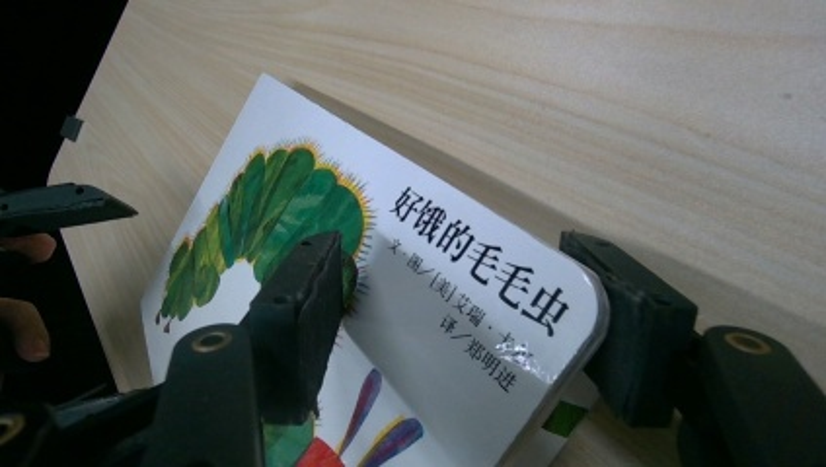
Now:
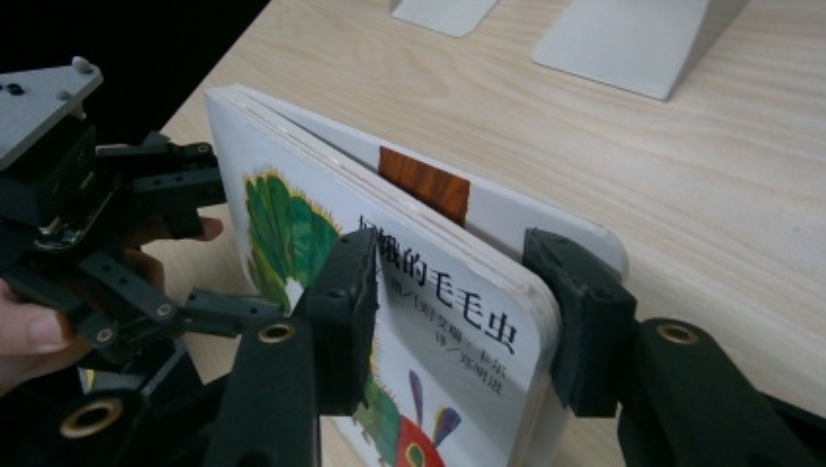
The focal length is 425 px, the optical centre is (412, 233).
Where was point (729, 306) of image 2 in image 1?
[684, 238]
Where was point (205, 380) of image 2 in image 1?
[124, 388]
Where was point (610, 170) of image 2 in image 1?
[516, 58]
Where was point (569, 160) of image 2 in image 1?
[465, 56]
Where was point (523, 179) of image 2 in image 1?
[410, 96]
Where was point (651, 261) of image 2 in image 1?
[572, 184]
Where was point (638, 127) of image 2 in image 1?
out of view
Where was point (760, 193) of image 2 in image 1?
[730, 49]
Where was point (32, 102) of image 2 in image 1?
out of view
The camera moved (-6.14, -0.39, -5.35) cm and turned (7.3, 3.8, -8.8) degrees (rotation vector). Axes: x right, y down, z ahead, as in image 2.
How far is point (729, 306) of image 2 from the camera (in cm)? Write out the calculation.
Same point in image 1: (684, 238)
Lens distortion: small
Corrected for the turn = (684, 238) rotated by (-7.3, -3.8, 8.8) degrees = (642, 330)
Disparity in x = 642 - 729 = -87 px
Pixels from centre = 642 - 412 = 230 px
Depth = (focal length × move right - pixels from centre × move ahead) / disparity = (425 × (-6.14) - 230 × (-5.35)) / (-87) = (-2609.5 - (-1230.5)) / (-87) = -1379 / (-87) = 15.9 cm
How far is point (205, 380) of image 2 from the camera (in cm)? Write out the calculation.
Same point in image 1: (124, 388)
Lens distortion: small
Corrected for the turn = (124, 388) rotated by (-7.3, -3.8, 8.8) degrees = (37, 408)
Disparity in x = 37 - 205 = -168 px
Pixels from centre = 37 - 412 = -375 px
Depth = (focal length × move right - pixels from centre × move ahead) / disparity = (425 × (-6.14) - (-375) × (-5.35)) / (-168) = (-2609.5 - 2006.25) / (-168) = -4615.75 / (-168) = 27.5 cm
